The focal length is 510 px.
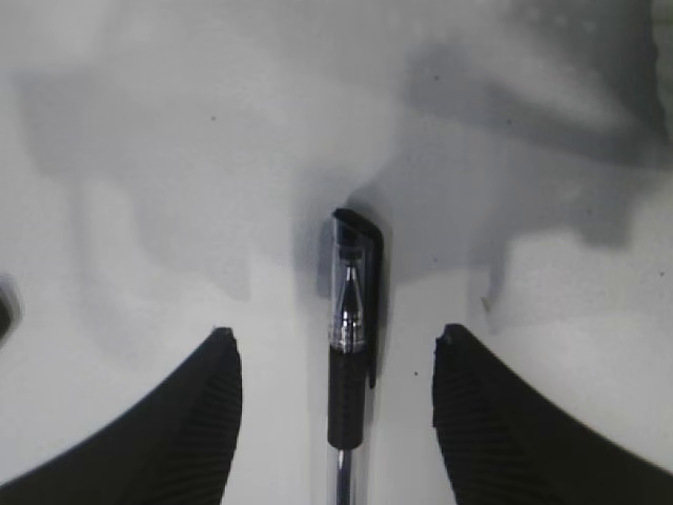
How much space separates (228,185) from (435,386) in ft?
0.242

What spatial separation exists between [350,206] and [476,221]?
0.106 ft

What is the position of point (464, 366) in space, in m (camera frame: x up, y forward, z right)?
(-0.025, 0.095, 0.023)

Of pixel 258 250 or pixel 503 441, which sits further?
pixel 258 250

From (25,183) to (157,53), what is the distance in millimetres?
58

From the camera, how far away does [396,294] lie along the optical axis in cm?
13.9

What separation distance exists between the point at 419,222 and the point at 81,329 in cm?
11.1

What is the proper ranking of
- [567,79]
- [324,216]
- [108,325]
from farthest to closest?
1. [108,325]
2. [324,216]
3. [567,79]

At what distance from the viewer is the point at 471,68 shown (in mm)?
120

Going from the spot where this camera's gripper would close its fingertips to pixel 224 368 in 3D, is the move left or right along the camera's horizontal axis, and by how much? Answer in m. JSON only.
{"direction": "left", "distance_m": 0.021}

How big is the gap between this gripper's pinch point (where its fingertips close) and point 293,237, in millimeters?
33

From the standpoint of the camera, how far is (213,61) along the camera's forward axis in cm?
13.1

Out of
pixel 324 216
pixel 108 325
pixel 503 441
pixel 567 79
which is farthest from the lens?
pixel 108 325

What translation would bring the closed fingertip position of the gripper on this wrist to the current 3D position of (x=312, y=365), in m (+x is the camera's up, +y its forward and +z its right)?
(-0.013, 0.030, -0.006)

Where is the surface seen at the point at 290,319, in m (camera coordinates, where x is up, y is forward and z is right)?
(-0.025, 0.148, -0.014)

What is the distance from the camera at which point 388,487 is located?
6.22 inches

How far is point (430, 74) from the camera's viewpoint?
12.2 centimetres

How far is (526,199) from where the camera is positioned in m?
0.126

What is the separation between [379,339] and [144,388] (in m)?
0.079

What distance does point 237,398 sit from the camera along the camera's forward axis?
0.371 ft

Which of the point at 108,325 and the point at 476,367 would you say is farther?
the point at 108,325

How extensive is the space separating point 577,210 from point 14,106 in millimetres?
152

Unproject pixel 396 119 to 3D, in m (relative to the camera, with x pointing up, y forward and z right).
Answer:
(0.028, 0.126, 0.014)

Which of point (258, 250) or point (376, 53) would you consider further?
point (258, 250)

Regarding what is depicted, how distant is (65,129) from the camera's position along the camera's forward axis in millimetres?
144

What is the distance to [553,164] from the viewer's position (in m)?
0.122

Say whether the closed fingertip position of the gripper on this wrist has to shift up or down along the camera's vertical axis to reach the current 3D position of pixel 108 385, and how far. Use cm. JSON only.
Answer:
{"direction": "down", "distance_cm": 2.4}
